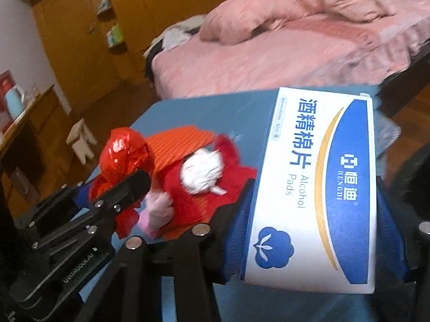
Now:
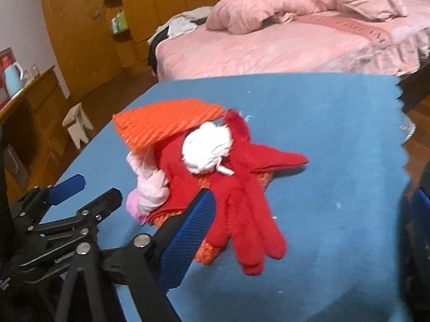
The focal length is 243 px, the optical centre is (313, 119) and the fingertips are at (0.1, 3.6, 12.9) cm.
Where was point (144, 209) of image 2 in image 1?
[154, 226]
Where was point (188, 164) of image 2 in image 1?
[187, 187]
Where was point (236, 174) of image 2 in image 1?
[228, 193]
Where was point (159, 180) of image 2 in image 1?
[164, 201]
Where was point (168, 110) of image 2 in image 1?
[167, 139]
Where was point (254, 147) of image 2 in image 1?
[242, 168]
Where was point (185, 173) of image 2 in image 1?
[185, 194]
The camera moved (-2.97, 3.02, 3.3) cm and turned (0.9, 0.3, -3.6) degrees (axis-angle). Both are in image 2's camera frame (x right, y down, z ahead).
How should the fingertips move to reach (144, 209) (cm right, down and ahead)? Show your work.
Same point in image 1: (154, 226)
Lens distortion: too large to triangulate
Estimated depth ≈ 19.1 cm
Right of the camera ≈ -17.2 cm
Down from the camera ≈ 9.1 cm
From the fingertips = (right, down, depth) - fingertips = (-17.2, 9.1, 19.1) - (0.1, 3.6, 12.9) = (-17.3, 5.5, 6.2) cm
Between the fingers? no
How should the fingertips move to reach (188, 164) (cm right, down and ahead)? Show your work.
Same point in image 1: (187, 187)
Lens distortion: too large to triangulate
Estimated depth ≈ 22.5 cm
Right of the camera ≈ -12.9 cm
Down from the camera ≈ 4.6 cm
From the fingertips = (right, down, depth) - fingertips = (-12.9, 4.6, 22.5) - (0.1, 3.6, 12.9) = (-13.0, 1.0, 9.6) cm
Between the fingers? no
